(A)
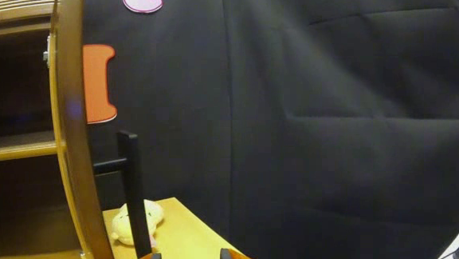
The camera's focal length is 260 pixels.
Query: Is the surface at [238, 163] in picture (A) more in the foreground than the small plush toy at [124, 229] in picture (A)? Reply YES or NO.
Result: NO.
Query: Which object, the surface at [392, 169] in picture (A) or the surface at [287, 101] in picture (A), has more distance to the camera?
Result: Ranking the surface at [392, 169] in picture (A) and the surface at [287, 101] in picture (A) by depth, the farther comes out as the surface at [287, 101] in picture (A).
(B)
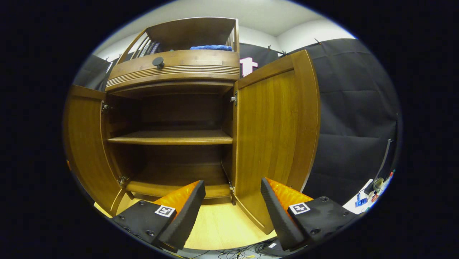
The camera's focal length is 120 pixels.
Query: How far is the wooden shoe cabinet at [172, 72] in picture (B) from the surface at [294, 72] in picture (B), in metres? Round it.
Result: The Euclidean distance from the wooden shoe cabinet at [172, 72] in picture (B) to the surface at [294, 72] in picture (B) measures 0.35m.
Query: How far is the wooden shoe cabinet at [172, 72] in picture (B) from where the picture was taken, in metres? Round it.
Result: From where the picture was taken, the wooden shoe cabinet at [172, 72] in picture (B) is about 0.30m away.
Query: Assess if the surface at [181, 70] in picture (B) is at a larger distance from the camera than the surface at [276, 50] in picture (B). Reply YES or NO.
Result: NO.
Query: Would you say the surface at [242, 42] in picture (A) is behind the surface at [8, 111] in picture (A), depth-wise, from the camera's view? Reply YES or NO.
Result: YES.
